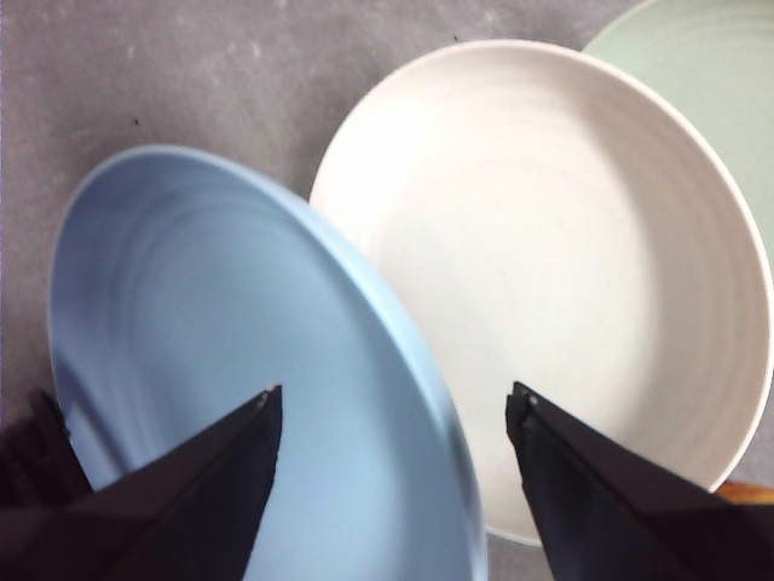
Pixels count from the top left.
Along the approach vector, what's the offset from the TCP to the cream plate located at [569, 268]?
(A) 9.2 cm
(B) 44.4 cm
(C) 20.2 cm
(D) 97.6 cm
A

Test item: indicate whether the cream plate located at [569, 268] is located left or right of the gripper.
(A) left
(B) right
B

